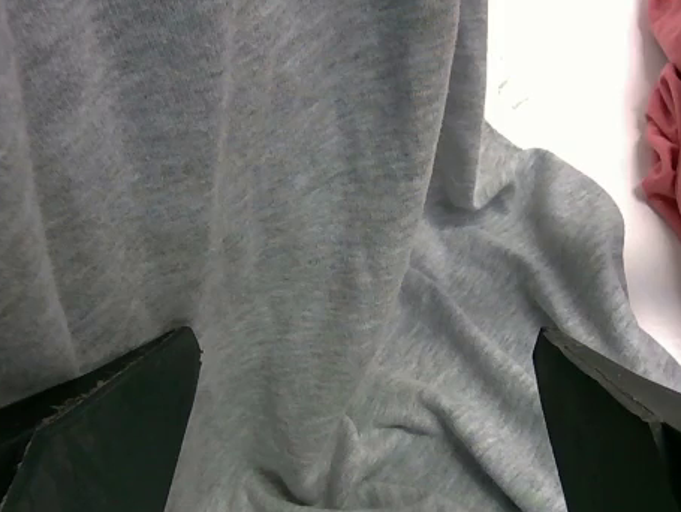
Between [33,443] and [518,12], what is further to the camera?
[518,12]

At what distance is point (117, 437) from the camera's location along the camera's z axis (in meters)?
0.11

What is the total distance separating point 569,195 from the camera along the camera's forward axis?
0.850 feet

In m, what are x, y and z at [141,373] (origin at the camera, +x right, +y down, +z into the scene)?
(-0.040, 0.024, 0.123)

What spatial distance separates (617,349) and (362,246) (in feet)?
0.38

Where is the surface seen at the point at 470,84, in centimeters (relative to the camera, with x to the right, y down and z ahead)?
(4.6, -6.1, 20.6)

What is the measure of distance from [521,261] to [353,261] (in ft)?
0.37

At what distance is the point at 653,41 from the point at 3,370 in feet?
1.25

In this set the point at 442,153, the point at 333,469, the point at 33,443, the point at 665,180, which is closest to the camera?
the point at 33,443

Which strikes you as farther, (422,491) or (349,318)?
(422,491)

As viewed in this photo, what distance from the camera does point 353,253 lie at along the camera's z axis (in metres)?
0.16

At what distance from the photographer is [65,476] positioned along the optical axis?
0.09 metres

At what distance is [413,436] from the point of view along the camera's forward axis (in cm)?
21.2

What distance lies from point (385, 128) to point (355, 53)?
2.0cm

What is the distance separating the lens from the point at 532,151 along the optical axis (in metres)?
0.28

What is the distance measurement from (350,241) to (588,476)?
0.275ft

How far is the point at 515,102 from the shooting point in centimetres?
32.5

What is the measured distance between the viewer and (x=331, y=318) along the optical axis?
16.9cm

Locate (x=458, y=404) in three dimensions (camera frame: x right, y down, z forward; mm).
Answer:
(45, 56, 218)

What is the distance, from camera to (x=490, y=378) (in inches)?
8.81

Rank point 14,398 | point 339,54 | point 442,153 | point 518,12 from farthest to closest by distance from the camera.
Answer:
point 518,12 > point 442,153 > point 339,54 > point 14,398

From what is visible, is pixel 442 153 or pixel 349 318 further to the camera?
pixel 442 153

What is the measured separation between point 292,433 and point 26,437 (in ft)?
0.34
